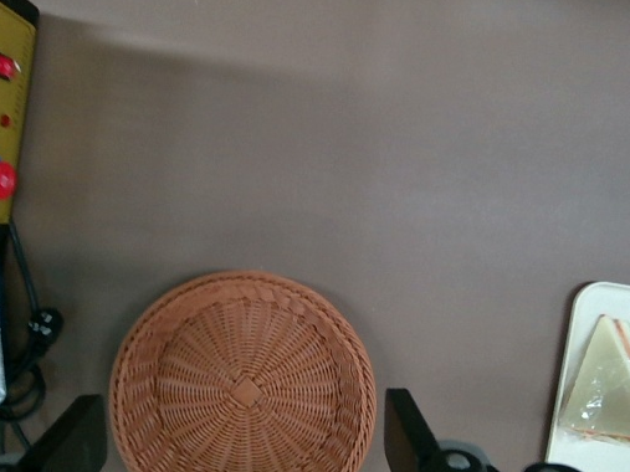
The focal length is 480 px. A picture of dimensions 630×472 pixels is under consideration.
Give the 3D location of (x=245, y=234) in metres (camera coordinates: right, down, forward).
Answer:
(-0.083, -0.002, 0.575)

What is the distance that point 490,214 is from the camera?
1.879 feet

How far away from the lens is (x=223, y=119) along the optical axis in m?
0.57

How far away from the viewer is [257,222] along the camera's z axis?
1.884ft

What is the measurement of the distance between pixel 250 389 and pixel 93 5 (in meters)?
0.49

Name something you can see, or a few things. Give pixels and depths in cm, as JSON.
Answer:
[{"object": "sandwich", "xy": [613, 386], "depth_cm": 53.7}, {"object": "reddish-brown wicker basket", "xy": [244, 391], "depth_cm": 56.7}]

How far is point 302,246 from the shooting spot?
575mm

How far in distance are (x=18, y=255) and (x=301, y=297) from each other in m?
0.34

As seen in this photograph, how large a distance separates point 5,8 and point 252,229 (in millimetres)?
349

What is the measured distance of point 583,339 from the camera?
0.57 metres

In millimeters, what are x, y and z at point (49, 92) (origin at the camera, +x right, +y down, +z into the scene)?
(-318, -172, 571)

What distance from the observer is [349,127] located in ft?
1.87

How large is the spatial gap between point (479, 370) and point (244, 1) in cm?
52.3

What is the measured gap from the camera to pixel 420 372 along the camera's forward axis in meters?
0.58

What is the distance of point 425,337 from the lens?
1.894ft
